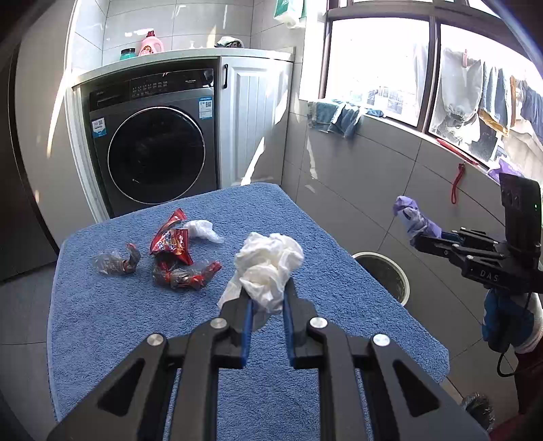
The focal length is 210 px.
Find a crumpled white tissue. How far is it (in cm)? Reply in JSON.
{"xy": [268, 265], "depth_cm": 11.2}
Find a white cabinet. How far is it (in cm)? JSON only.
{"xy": [251, 119], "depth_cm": 99.1}
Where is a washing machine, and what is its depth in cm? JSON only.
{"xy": [153, 146], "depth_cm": 78.8}
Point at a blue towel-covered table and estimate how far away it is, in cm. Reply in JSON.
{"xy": [136, 322], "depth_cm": 23.7}
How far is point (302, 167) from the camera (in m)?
1.113
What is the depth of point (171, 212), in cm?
44.5
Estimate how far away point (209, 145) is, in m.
0.935
